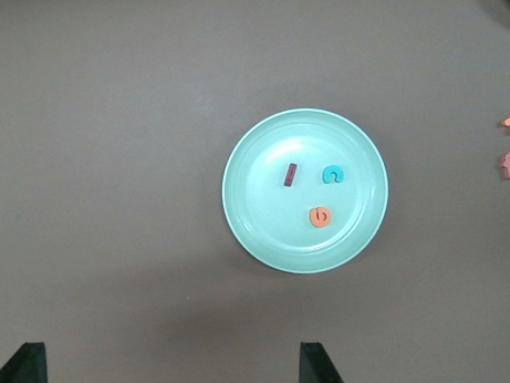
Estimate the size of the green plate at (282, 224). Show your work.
Actual span ≈ 19.5 cm
Edges: (246, 249), (363, 132)
Apparent span = √((363 − 246)² + (249 − 132)²) = 165 px
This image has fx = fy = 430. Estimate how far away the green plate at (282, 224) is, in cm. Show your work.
Distance from the camera = focal length × actual span ÷ apparent span = 430 × 19.5 ÷ 165 = 50.8 cm
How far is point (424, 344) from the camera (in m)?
0.539
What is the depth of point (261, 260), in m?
0.518
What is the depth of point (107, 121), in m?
0.538
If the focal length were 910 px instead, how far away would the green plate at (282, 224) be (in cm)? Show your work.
Distance from the camera = focal length × actual span ÷ apparent span = 910 × 19.5 ÷ 165 = 107.5 cm
